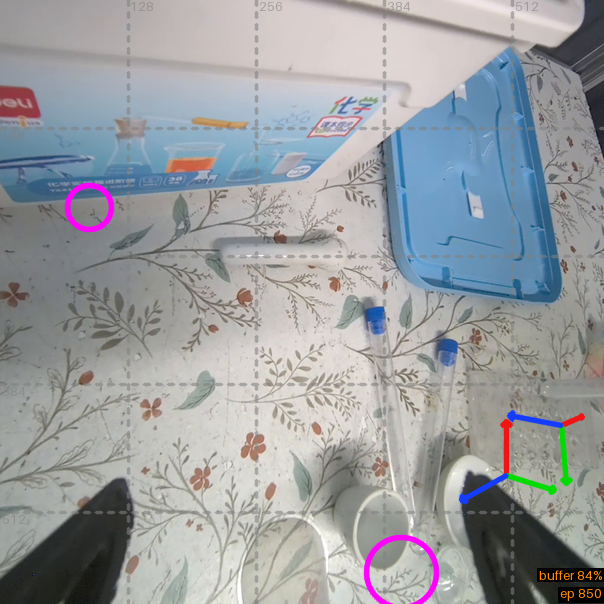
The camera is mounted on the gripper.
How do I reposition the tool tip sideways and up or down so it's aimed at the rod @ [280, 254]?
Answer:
10 millimetres left, 7 millimetres up
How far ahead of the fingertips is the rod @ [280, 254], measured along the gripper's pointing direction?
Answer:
170 millimetres
